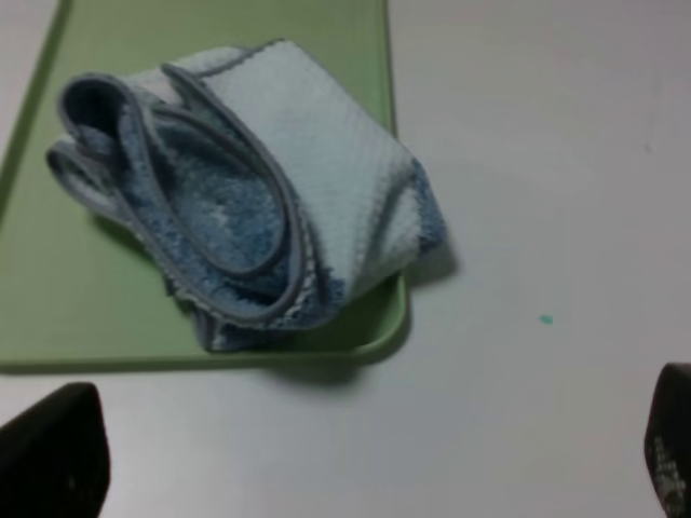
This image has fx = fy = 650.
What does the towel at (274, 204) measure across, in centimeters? Probably around 18.3 cm.
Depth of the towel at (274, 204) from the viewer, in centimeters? I'd estimate 34.7 cm.
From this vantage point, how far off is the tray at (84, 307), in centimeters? 39.6 cm.
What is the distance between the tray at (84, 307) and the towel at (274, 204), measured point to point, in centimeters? Best guess: 14.1 cm.
